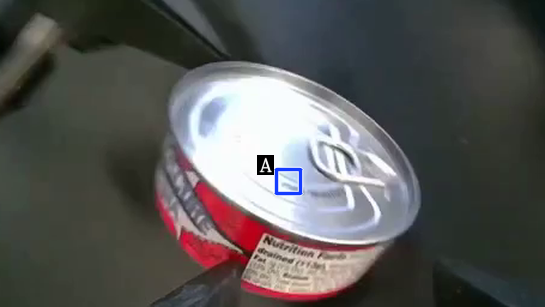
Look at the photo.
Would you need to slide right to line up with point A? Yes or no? no
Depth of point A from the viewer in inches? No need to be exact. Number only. 5
